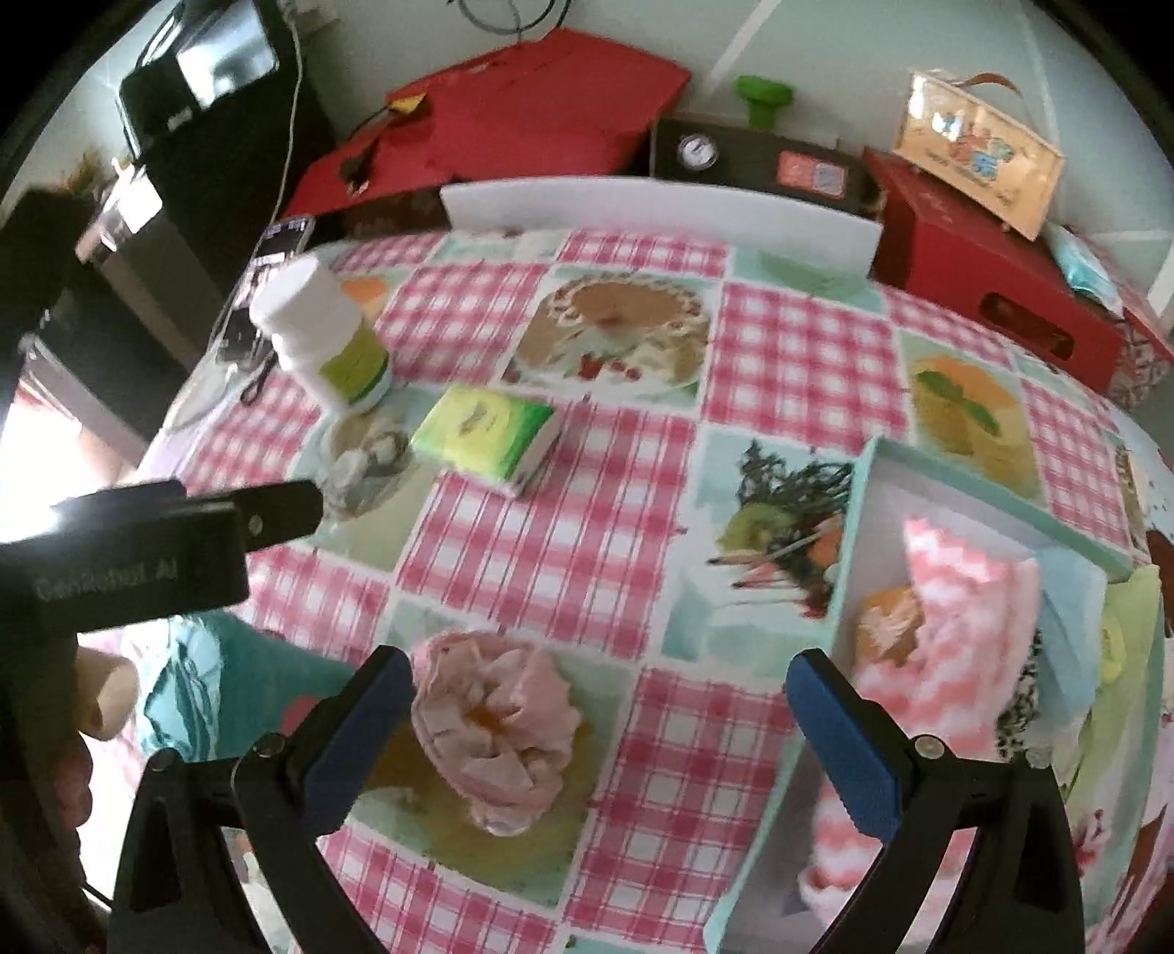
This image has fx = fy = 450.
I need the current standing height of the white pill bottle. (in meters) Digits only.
0.101
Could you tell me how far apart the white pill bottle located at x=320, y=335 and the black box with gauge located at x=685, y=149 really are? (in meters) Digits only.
0.302
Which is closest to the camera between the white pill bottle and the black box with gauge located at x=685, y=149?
white pill bottle
